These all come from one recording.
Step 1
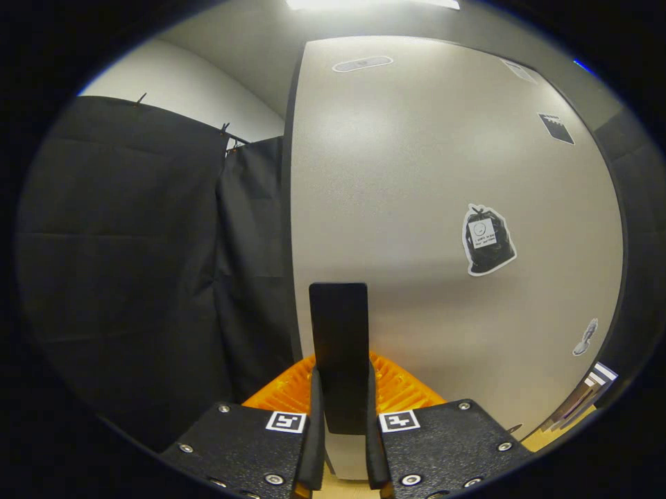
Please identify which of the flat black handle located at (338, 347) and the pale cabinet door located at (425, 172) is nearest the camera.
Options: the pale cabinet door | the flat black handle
the flat black handle

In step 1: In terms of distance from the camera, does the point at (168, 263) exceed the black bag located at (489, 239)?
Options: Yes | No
Yes

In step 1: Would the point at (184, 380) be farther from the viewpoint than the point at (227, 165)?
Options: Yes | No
No

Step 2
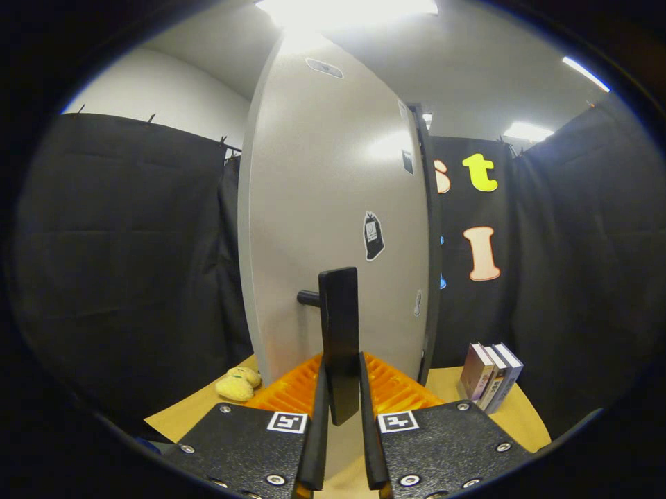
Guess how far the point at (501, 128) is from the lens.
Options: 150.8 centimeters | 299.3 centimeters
150.8 centimeters

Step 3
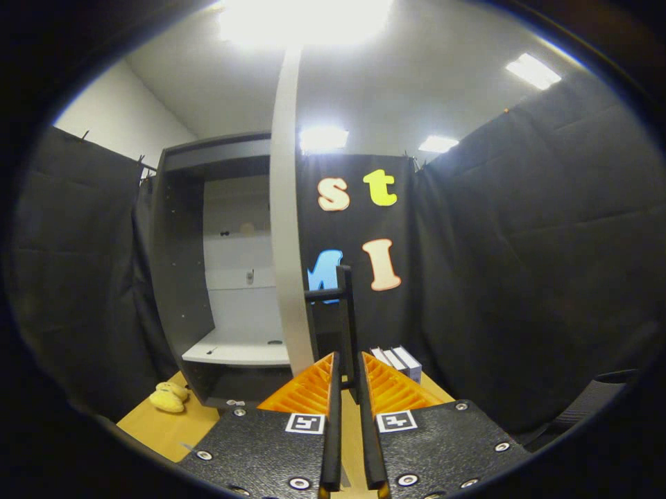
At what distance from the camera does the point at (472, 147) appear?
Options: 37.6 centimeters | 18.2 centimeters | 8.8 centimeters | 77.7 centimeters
77.7 centimeters

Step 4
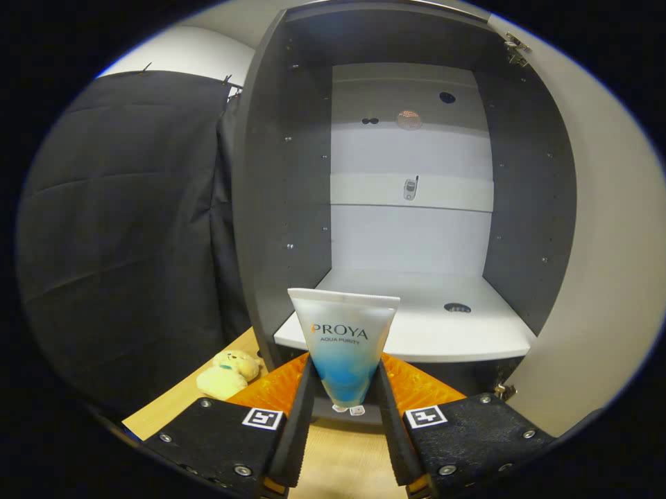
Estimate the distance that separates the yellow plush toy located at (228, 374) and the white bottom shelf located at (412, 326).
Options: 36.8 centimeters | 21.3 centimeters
36.8 centimeters

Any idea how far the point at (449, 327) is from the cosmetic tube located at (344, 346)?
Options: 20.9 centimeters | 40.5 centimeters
20.9 centimeters

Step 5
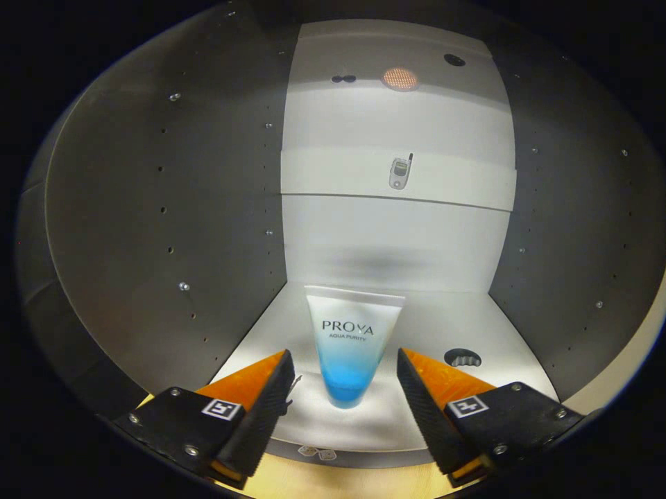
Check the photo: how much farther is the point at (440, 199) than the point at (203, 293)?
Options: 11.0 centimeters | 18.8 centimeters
11.0 centimeters

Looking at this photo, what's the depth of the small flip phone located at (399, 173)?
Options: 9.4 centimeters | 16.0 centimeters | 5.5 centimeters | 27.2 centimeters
27.2 centimeters

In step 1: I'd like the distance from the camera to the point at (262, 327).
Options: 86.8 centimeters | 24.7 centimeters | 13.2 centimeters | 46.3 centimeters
86.8 centimeters

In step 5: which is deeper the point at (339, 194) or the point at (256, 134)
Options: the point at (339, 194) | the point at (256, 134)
the point at (339, 194)

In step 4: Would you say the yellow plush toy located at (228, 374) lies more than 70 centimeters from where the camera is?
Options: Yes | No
No

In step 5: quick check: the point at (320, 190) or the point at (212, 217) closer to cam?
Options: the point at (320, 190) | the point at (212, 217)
the point at (212, 217)

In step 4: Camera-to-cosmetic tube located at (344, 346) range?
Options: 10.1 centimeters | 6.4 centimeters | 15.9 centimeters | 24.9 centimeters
10.1 centimeters

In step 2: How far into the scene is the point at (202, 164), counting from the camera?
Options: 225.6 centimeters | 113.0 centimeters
113.0 centimeters

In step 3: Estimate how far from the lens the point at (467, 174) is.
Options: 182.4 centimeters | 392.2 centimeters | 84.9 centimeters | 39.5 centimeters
84.9 centimeters

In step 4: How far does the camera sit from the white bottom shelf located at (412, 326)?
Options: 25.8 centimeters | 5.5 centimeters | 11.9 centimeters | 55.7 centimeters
25.8 centimeters

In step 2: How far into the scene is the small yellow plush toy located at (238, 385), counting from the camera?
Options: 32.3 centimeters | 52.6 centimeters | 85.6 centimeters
52.6 centimeters

